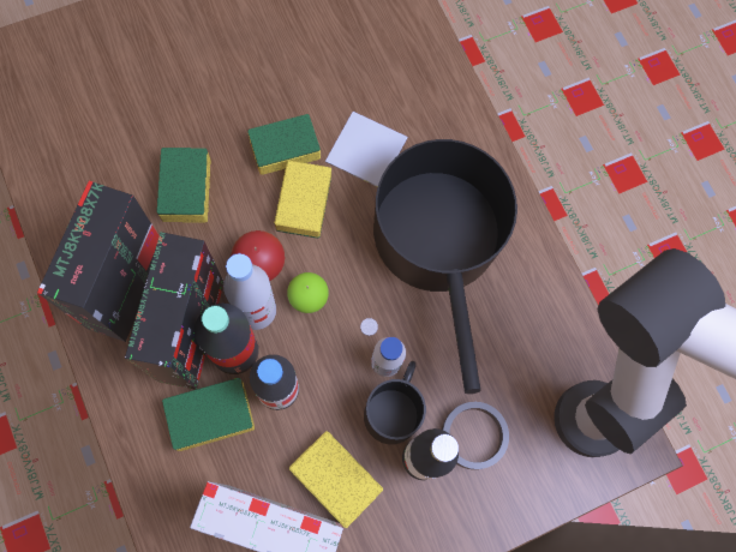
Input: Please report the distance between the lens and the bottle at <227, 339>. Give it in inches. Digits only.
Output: 39.9
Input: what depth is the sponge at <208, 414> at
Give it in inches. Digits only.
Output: 44.2
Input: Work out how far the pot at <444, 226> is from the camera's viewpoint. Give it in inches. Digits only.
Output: 49.2
